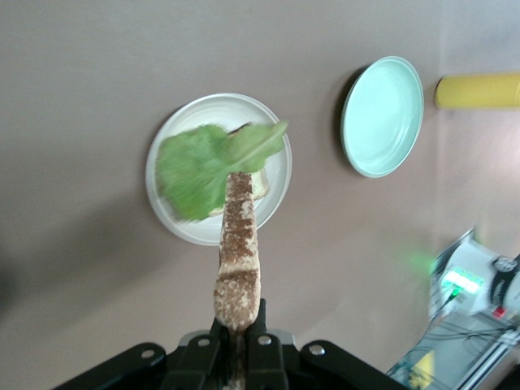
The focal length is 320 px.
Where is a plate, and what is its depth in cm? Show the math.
Location: (383, 109)
Endpoints: (370, 176), (394, 56)
Apparent span = √((394 - 370)² + (176 - 56)²) = 122 px
Real span ≈ 20.1 cm
Depth = focal length × real span / apparent span = 320 × 20.1 / 122 = 52.7 cm
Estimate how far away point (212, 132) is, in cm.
38.6
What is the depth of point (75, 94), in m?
0.326
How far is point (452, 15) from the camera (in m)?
0.597
